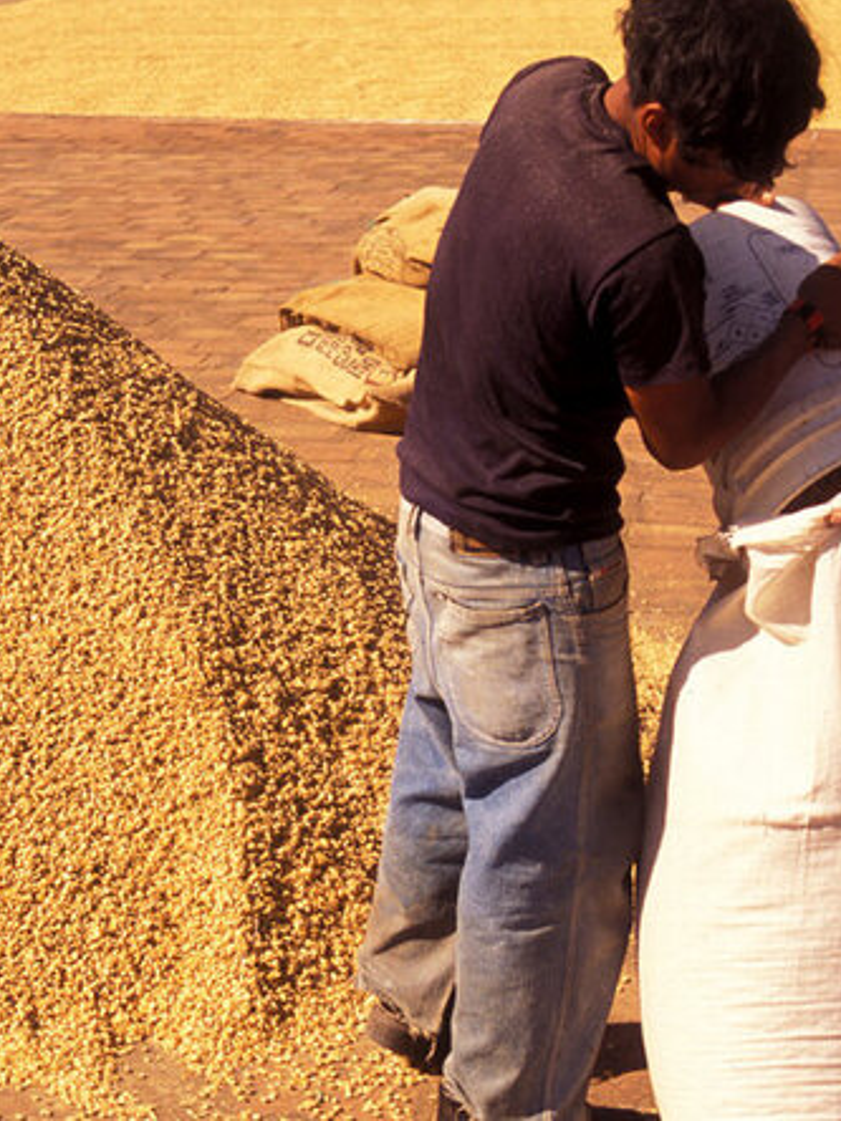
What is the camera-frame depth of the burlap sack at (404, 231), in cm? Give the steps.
Edges: (425, 186), (393, 283)
Real span across the line of sight ≈ 30.2 cm
Apparent span = √((425 - 393)² + (283 - 186)²) = 102 px
Focal length ≈ 2010 px
Distance from the camera = focal length · real span / apparent span = 2010 · 30.2 / 102 = 595.1 cm
